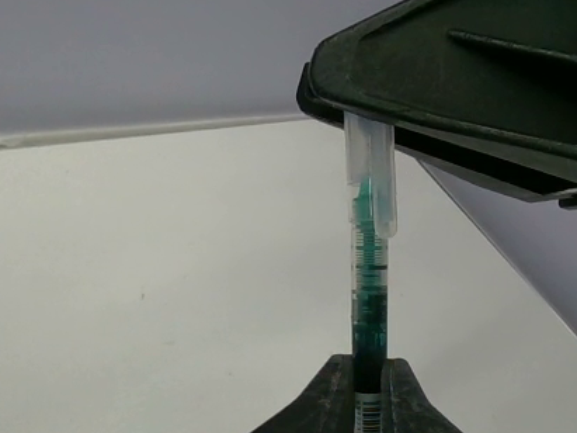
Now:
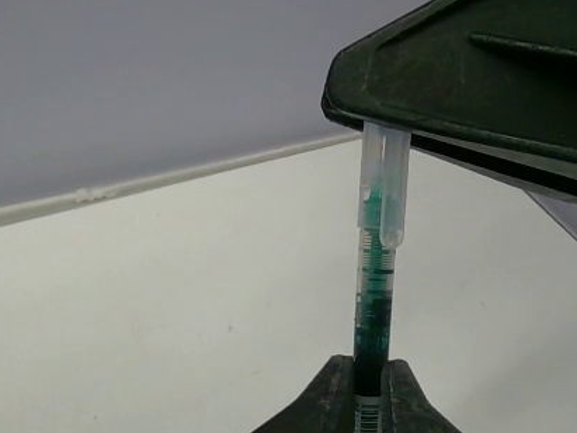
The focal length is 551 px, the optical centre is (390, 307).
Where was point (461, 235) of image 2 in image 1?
hidden
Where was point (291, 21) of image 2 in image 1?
out of view
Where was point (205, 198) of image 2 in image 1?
[121, 161]
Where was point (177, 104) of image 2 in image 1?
[98, 56]
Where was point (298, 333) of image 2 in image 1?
[216, 308]
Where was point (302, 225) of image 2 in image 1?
[225, 200]
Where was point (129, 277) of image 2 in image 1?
[30, 234]
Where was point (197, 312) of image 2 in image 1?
[106, 278]
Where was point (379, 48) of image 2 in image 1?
moved
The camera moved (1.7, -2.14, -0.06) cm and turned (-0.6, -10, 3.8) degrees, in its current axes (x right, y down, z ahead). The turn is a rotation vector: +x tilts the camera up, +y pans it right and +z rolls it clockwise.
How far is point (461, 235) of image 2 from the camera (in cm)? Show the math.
Same point in image 1: hidden, so can't triangulate
Depth by eye ~ 66.2 cm
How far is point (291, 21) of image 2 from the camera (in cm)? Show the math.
Same point in image 1: out of view, so can't triangulate
Depth by eye ~ 56.0 cm
